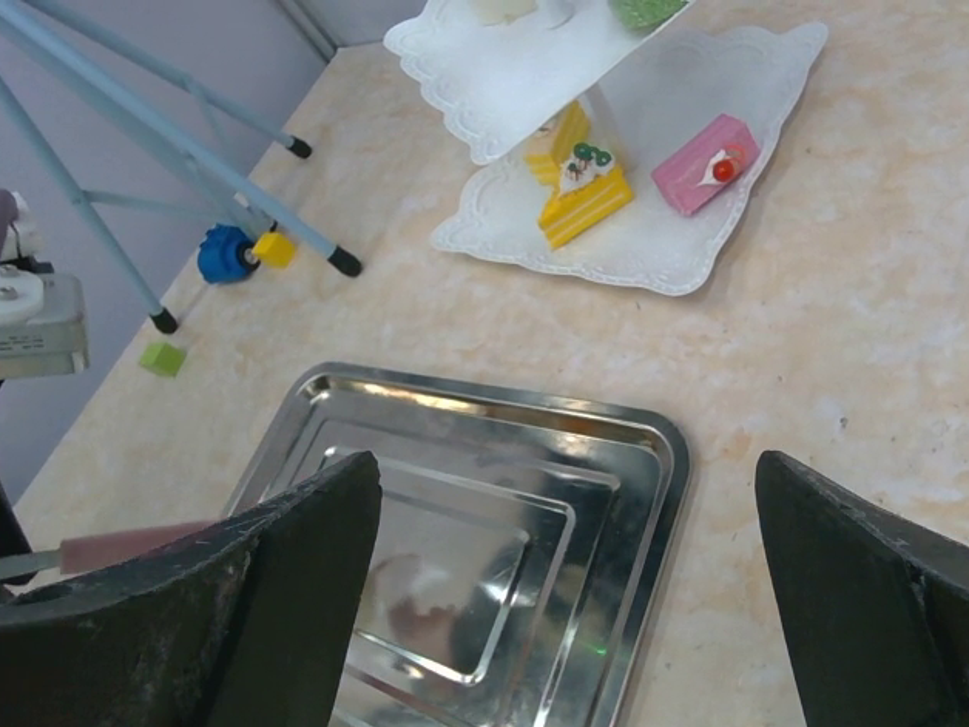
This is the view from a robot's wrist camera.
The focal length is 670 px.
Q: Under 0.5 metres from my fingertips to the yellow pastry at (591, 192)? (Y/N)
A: Y
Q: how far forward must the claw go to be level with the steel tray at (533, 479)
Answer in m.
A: approximately 0.137 metres
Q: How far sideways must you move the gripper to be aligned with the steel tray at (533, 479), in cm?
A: left 2.8 centimetres
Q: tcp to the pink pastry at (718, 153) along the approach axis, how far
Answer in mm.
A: approximately 311 millimetres
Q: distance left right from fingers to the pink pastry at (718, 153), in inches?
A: right 3.6 inches
